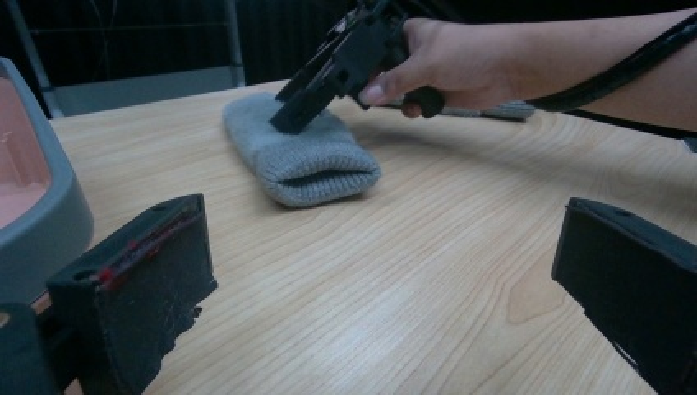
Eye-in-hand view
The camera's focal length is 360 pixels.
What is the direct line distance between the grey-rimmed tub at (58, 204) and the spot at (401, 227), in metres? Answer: 0.183 metres
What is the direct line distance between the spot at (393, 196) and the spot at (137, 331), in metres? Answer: 0.215 metres
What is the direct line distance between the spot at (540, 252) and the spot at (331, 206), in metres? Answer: 0.135 metres
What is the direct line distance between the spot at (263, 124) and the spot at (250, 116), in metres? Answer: 0.030 metres
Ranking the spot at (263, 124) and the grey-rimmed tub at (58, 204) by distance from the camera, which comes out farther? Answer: the spot at (263, 124)
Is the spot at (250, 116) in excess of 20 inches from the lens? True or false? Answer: false
